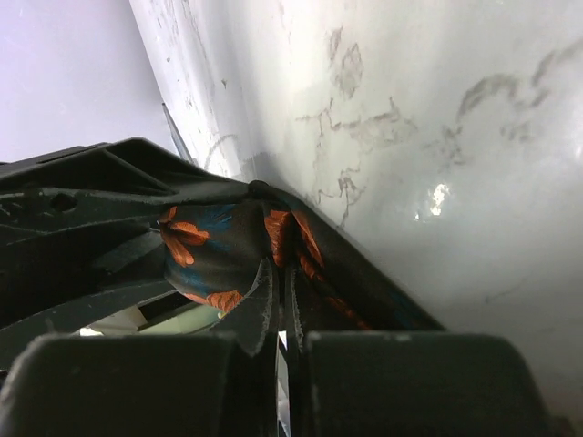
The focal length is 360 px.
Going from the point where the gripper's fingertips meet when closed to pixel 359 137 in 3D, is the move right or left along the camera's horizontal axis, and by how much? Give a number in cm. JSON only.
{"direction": "right", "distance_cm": 1.7}

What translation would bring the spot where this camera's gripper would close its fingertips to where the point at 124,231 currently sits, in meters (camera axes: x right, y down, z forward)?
(-0.089, -0.014, 0.046)

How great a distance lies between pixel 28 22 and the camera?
1.934 ft

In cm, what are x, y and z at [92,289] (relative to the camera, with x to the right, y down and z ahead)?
(-9.4, 3.4, 16.8)

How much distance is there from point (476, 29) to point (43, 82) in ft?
2.645

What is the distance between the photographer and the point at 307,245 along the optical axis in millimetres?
121

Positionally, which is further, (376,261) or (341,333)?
(376,261)

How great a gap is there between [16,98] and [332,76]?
78.9 cm

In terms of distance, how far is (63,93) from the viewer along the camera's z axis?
26.62 inches

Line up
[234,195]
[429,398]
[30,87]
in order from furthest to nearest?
[30,87] → [234,195] → [429,398]

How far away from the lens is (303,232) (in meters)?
0.121

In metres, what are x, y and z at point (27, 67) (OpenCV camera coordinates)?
(-0.467, -0.270, 0.628)

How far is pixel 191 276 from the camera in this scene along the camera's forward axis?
0.160 m

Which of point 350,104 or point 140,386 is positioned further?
point 350,104

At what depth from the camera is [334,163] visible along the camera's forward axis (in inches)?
3.68

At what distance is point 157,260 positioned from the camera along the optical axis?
0.187m

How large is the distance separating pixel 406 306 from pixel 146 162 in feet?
0.520

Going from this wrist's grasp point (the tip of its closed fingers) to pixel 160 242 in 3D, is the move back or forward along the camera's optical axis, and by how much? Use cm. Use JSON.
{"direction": "forward", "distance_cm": 5.1}

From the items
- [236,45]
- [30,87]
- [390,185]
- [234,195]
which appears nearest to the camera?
[390,185]

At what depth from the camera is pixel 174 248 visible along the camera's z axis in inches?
6.30

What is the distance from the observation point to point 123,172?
0.570 ft

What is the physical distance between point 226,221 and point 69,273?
0.305 feet

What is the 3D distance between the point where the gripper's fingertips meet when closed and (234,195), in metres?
0.039

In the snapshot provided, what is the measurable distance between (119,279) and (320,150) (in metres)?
0.128

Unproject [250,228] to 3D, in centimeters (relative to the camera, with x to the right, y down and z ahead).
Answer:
(-1.6, 0.4, 14.0)

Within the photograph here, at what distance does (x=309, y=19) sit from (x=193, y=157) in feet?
1.484
